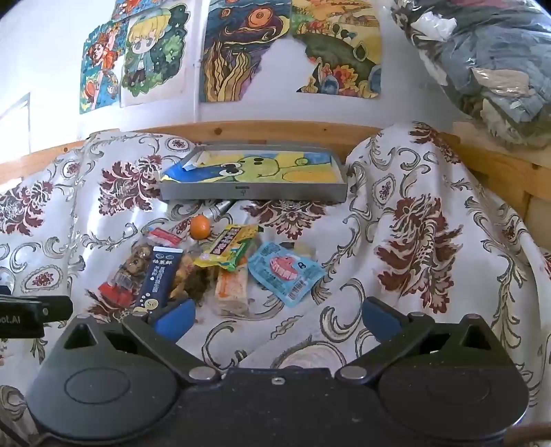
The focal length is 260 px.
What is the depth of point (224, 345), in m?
0.222
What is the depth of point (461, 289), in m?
0.203
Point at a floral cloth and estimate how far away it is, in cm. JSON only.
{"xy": [68, 249], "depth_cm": 32.1}
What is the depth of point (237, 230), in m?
0.361
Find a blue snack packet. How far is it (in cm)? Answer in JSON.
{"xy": [286, 273], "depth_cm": 30.6}
